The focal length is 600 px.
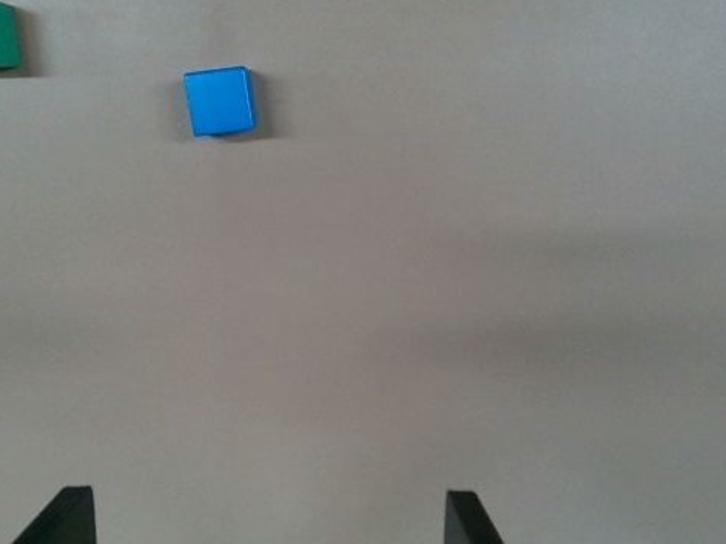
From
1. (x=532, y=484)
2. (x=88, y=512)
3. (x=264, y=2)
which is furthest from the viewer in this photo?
(x=532, y=484)

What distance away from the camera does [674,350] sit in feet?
2.014

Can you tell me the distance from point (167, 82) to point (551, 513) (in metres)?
0.590

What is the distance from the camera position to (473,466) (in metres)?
0.637

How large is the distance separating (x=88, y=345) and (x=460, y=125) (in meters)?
0.412

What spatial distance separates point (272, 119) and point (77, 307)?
0.262 meters

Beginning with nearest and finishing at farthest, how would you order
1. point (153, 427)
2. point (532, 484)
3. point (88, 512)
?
point (88, 512) → point (153, 427) → point (532, 484)

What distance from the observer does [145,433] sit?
0.601 meters

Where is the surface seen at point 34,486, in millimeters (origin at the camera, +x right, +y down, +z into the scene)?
(-355, 232, 610)

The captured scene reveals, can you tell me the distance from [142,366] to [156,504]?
166 mm

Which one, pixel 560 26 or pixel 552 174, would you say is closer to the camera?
pixel 560 26

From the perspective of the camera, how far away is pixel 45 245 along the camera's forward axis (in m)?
0.541

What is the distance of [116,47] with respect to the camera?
49.9 centimetres

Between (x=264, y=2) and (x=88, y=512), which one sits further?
(x=264, y=2)

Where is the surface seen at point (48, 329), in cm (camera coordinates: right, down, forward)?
(-31.0, 5.6, 56.3)

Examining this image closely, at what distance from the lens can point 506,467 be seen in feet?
2.099

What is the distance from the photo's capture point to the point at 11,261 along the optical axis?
21.37 inches

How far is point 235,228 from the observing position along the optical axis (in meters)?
0.550

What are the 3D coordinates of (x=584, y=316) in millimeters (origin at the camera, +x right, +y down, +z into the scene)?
(215, 44, 597)

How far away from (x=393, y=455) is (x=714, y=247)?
371 mm

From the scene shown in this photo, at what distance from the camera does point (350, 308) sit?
57.9cm

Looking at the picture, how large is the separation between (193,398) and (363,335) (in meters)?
0.185

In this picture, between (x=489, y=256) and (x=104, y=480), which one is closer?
(x=489, y=256)
